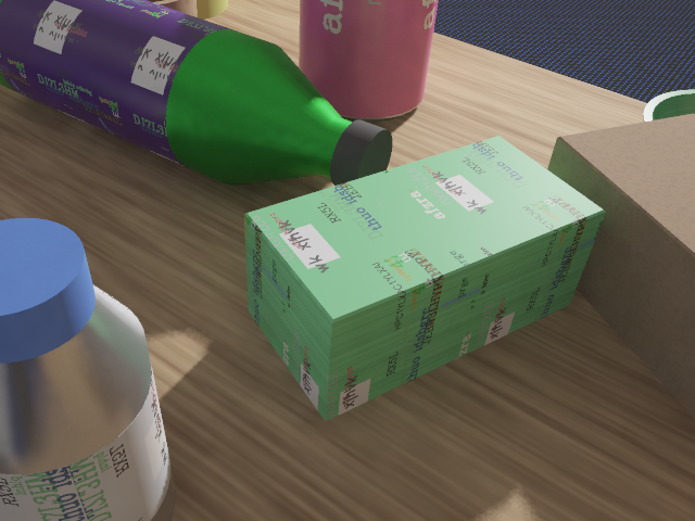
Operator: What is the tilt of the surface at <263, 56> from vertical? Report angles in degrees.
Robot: 64
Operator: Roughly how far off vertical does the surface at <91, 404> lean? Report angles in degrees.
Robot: 29
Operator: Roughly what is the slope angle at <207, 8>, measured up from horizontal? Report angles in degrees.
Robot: 90
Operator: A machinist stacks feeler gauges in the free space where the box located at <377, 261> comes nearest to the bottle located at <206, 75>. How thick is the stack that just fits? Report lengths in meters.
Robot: 0.017
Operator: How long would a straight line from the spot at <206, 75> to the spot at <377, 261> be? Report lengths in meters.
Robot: 0.121
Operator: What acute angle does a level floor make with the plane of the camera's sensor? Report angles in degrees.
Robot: 49
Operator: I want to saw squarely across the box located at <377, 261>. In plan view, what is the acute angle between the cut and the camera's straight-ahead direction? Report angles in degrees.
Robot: 32
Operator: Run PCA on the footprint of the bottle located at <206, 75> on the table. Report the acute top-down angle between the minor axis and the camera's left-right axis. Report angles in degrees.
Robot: 61
